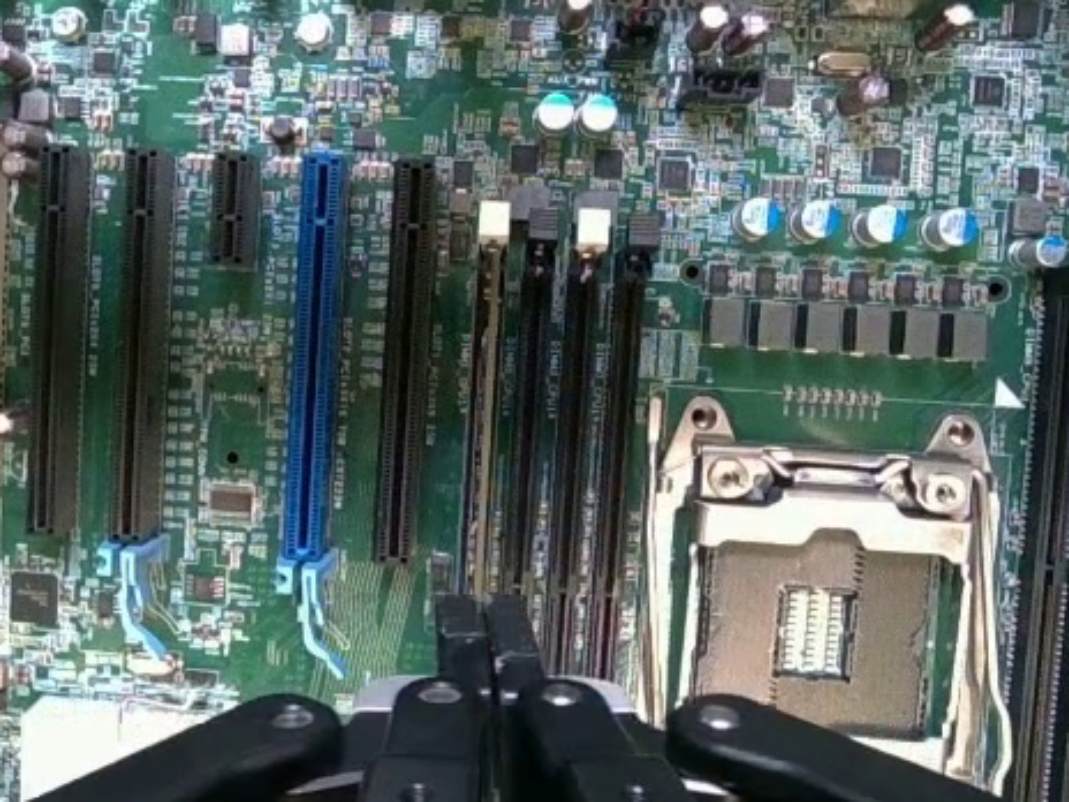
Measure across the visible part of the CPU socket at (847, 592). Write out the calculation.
True size ≈ 7.5 cm
Edges: (648, 580), (993, 602)
Size in pixels = √((993 − 648)² + (602 − 580)²) = 346 px
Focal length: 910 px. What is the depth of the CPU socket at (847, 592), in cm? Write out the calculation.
Distance from the camera = focal length × true size ÷ size in pixels = 910 × 7.5 ÷ 346 = 19.7 cm
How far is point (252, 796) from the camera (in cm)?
9.4
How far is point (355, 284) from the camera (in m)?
0.21
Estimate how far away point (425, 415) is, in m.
0.21
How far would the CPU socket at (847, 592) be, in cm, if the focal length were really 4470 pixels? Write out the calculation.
Distance from the camera = focal length × true size ÷ size in pixels = 4470 × 7.5 ÷ 346 = 96.9 cm
